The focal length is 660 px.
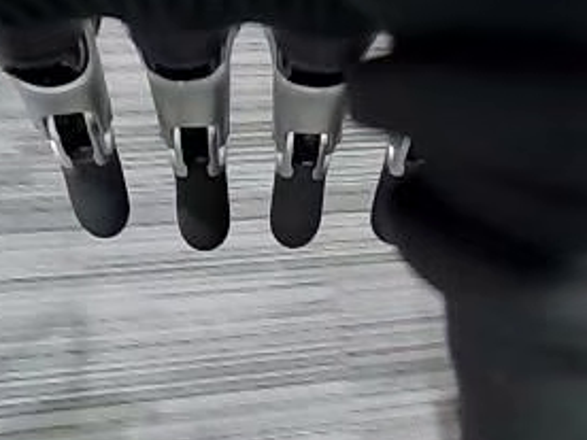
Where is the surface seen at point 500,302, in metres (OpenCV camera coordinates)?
(0.022, 0.009, 0.070)

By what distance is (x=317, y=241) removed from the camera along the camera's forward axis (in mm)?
648

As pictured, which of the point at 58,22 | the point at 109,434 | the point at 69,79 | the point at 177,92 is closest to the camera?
the point at 58,22

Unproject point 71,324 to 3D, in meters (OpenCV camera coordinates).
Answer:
(-0.195, 0.091, 0.577)

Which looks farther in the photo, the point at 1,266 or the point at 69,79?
the point at 1,266

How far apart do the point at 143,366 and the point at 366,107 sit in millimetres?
535

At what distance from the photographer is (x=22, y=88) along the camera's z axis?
13.3cm

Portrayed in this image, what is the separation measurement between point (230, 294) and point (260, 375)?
0.263ft

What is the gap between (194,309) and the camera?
0.601 metres

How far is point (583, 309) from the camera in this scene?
2.50 inches

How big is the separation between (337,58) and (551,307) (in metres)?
0.070

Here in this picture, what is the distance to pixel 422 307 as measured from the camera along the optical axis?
2.108ft

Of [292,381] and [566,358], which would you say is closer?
[566,358]

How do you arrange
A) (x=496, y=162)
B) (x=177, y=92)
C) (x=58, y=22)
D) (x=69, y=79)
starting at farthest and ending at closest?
(x=177, y=92), (x=69, y=79), (x=58, y=22), (x=496, y=162)

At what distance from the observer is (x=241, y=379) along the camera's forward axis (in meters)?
0.585

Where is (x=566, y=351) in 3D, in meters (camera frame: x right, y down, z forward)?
(0.028, 0.013, 0.067)

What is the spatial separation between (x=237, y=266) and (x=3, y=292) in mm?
206

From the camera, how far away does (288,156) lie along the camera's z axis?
0.174 metres

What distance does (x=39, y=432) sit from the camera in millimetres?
538

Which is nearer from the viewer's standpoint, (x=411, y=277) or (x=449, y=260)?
(x=449, y=260)

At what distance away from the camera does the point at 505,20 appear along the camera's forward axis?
59 millimetres

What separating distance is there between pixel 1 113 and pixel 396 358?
42.4cm
